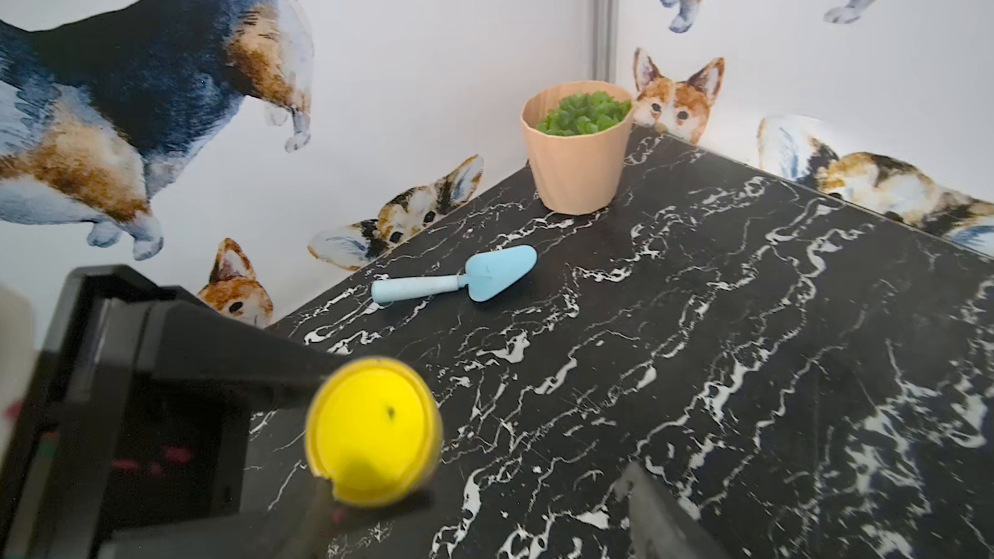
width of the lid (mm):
32
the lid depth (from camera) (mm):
98
